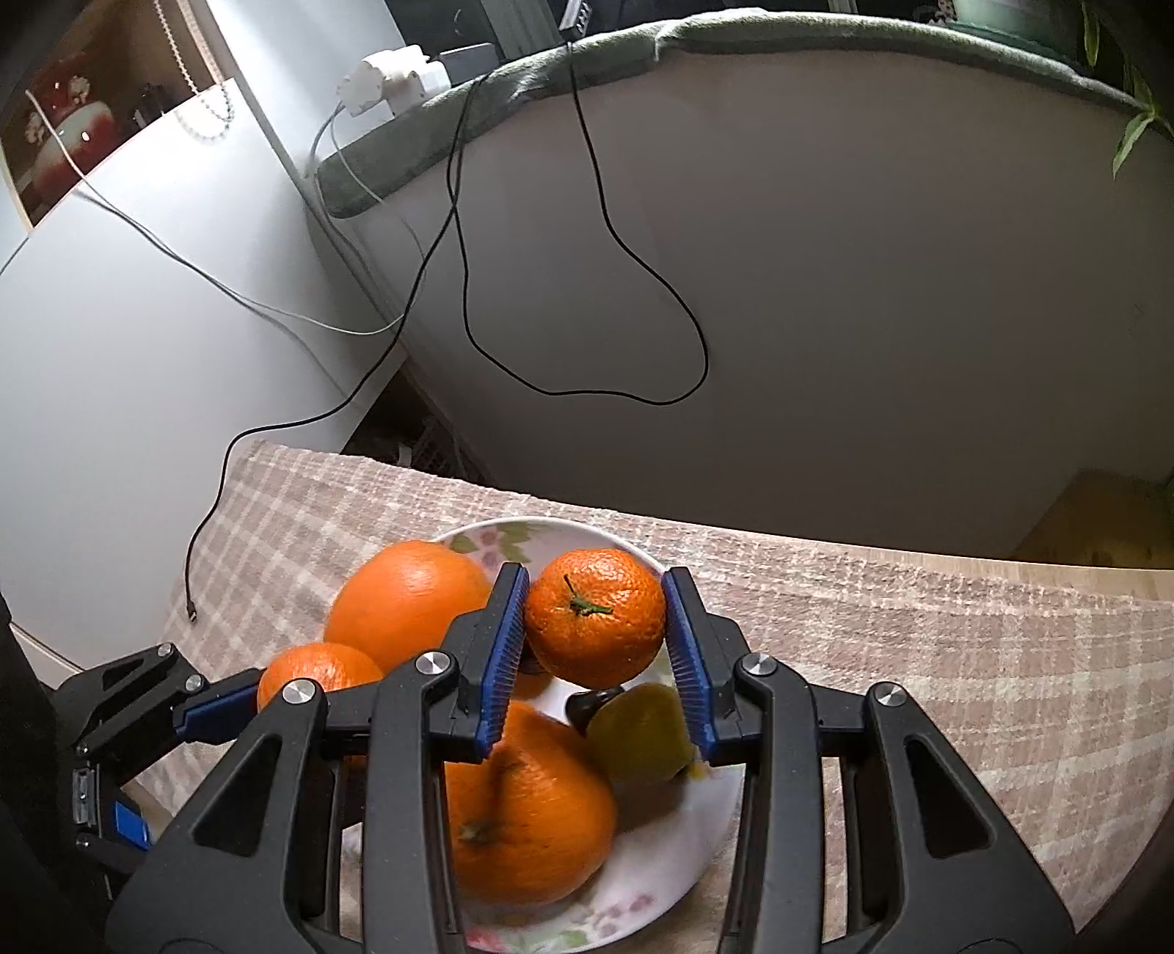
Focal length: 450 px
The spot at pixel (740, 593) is 0 centimeters above the table.
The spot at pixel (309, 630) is 0 centimeters above the table.
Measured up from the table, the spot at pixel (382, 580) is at 7 centimeters.
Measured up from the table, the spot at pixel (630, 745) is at 5 centimeters.
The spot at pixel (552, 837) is 6 centimeters above the table.
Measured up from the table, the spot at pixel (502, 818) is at 6 centimeters.
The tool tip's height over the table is 6 centimeters.
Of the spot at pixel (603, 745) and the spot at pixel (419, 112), the spot at pixel (419, 112) is higher.
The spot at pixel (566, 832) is 5 centimeters above the table.
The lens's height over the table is 18 centimeters.
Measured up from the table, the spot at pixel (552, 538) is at 3 centimeters.
